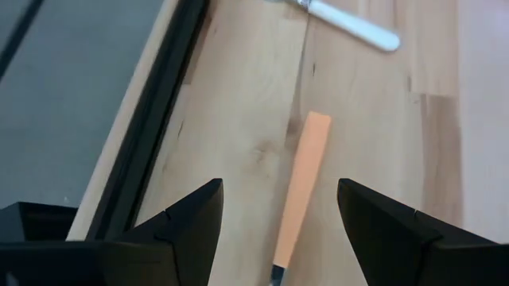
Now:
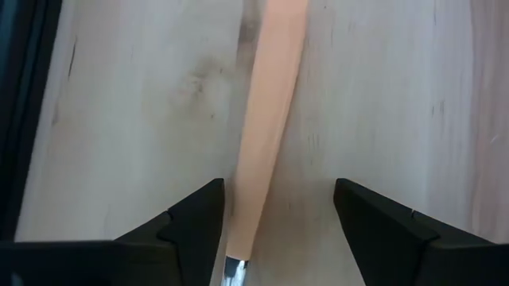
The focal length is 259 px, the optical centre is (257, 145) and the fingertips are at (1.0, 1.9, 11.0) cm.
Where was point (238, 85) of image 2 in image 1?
[285, 160]
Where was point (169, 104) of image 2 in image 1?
[239, 166]
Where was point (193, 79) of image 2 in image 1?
[256, 152]
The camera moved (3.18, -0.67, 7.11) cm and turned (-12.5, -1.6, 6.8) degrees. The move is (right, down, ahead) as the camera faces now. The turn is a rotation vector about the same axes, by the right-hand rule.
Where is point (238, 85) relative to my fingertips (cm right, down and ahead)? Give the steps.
Match in image 1: (285, 160)
Lens distortion: small
Without the rotation = (285, 160) rotated by (12.5, 1.6, -6.8) degrees = (291, 99)
Parallax in x = 291 - 238 = 53 px
Pixels from centre = 291 - 257 = 34 px
Depth = (focal length × move right - pixels from centre × move ahead) / parallax = (259 × 3.18 - 34 × 7.11) / 53 = (823.62 - 241.74) / 53 = 581.88 / 53 = 11.0 cm
Right of the camera = (x - centre x) × depth / focal length = (238 - 257) × 11.0 / 259 = -0.8 cm
Down from the camera = (y - centre y) × depth / focal length = (85 - 145) × 11.0 / 259 = -2.5 cm
Offset = (right, down, depth) - fingertips = (-0.8, -2.5, 11.0) - (1.0, 1.9, 11.0) = (-1.8, -4.4, 0.0) cm
Between the fingers? no
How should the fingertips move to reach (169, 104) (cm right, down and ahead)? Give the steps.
Match in image 1: (239, 166)
Lens distortion: small
Without the rotation = (239, 166) rotated by (12.5, 1.6, -6.8) degrees = (245, 111)
Parallax in x = 245 - 169 = 76 px
Pixels from centre = 245 - 257 = -12 px
Depth = (focal length × move right - pixels from centre × move ahead) / parallax = (259 × 3.18 - (-12) × 7.11) / 76 = (823.62 - (-85.32)) / 76 = 908.94 / 76 = 12.0 cm
Right of the camera = (x - centre x) × depth / focal length = (169 - 257) × 12.0 / 259 = -4.1 cm
Down from the camera = (y - centre y) × depth / focal length = (104 - 145) × 12.0 / 259 = -1.9 cm
Offset = (right, down, depth) - fingertips = (-4.1, -1.9, 12.0) - (1.0, 1.9, 11.0) = (-5.1, -3.8, 1.0) cm
Between the fingers? no
